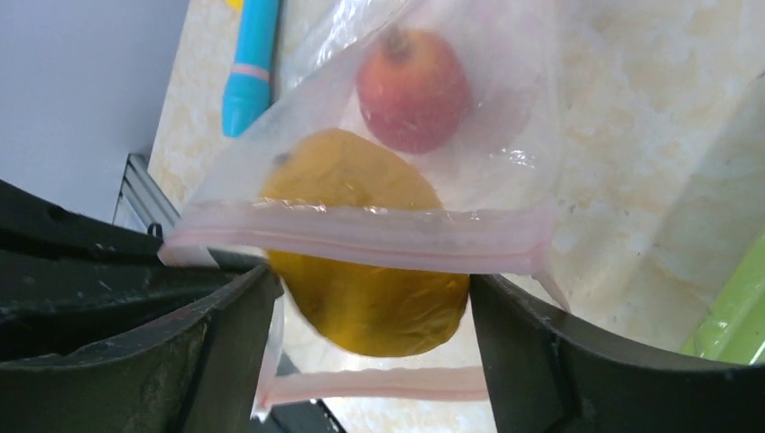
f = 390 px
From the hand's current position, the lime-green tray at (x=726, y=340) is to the right.
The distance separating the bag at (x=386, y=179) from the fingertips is 4 cm.
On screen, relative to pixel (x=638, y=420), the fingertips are higher.
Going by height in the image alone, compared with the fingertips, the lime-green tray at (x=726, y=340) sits lower.
